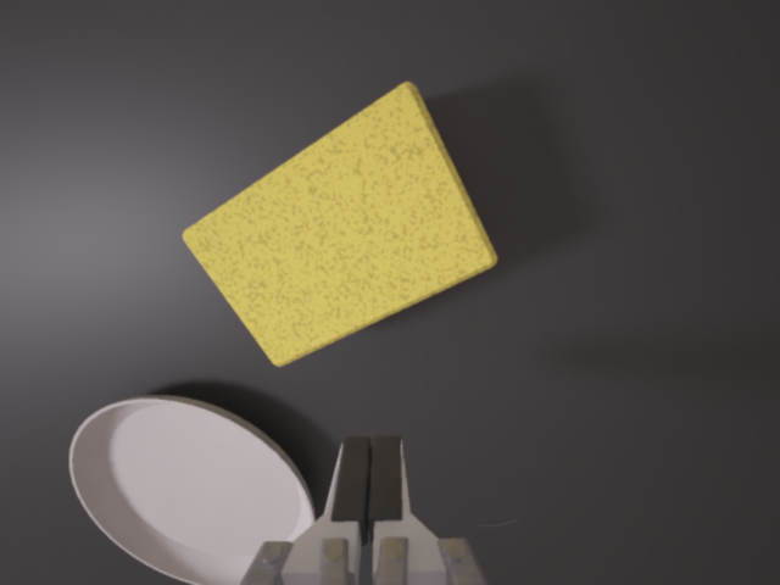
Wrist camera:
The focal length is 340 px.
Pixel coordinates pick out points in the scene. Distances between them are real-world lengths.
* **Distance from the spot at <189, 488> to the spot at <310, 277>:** 189 mm
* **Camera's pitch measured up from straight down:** 21 degrees
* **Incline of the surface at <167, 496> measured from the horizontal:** 0 degrees
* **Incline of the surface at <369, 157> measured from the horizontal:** 0 degrees
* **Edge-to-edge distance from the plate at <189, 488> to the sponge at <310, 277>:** 59 mm
